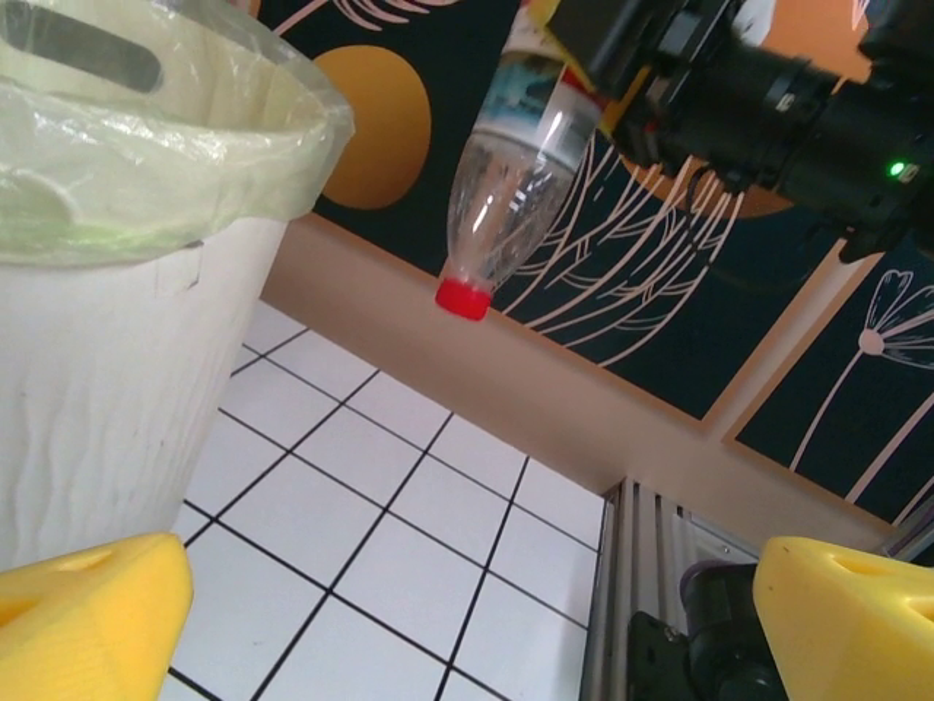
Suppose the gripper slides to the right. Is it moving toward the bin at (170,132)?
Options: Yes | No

No

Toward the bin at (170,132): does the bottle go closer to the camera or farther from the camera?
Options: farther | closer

closer

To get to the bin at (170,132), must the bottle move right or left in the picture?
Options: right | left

left

